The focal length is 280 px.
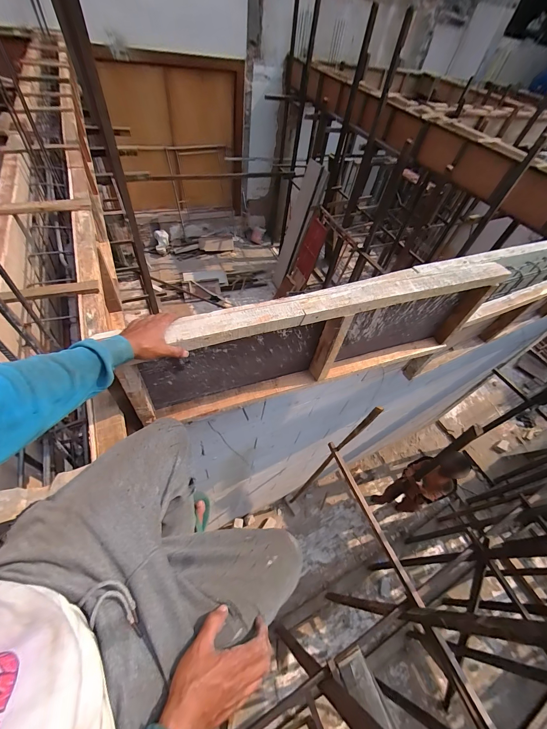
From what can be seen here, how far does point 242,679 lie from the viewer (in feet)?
1.210

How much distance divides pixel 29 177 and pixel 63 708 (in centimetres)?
168.7

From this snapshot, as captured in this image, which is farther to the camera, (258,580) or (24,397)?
(258,580)

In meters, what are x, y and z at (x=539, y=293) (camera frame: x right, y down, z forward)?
(1.201, -0.319, 1.276)

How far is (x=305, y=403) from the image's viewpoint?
142.3 centimetres

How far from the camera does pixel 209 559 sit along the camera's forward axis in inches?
19.28

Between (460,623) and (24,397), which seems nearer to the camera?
(24,397)

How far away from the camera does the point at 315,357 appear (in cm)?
90.8

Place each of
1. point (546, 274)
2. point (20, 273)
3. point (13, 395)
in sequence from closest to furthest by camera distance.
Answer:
point (13, 395) < point (20, 273) < point (546, 274)

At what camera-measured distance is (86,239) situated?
1020 mm

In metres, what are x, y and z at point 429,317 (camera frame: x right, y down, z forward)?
(0.570, -0.173, 1.034)

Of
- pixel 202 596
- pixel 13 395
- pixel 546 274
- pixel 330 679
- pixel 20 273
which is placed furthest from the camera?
pixel 546 274

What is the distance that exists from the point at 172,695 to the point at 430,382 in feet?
7.775

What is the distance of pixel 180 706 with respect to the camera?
1.082 ft

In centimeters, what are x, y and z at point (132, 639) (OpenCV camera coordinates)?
(-19.2, 37.4, 38.4)

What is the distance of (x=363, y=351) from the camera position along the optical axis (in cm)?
104.8

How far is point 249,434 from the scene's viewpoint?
4.655 ft

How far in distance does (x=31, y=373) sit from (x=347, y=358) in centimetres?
89.1

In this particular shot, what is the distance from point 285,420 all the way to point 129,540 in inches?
41.09

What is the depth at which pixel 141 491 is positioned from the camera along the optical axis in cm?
50.5

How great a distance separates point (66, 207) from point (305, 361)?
1059mm

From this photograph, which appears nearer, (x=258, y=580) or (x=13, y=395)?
(x=13, y=395)

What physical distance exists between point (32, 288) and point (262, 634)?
987 mm
